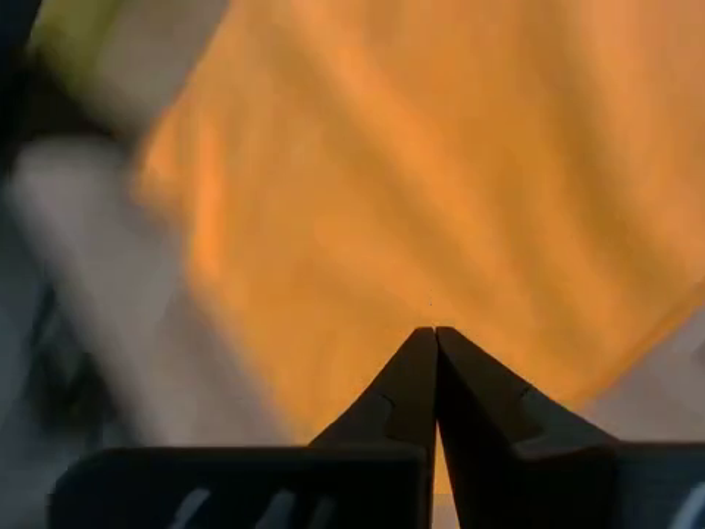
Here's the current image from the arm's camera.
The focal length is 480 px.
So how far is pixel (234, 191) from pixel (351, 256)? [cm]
About 9.6 cm.
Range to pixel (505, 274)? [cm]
Maybe 20.4 cm.
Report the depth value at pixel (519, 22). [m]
Estimated at 0.204 m.
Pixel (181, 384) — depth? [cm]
Roughly 32.0 cm from the viewpoint.
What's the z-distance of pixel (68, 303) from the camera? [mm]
Roughly 398 mm.
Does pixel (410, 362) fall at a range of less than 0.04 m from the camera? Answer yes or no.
no
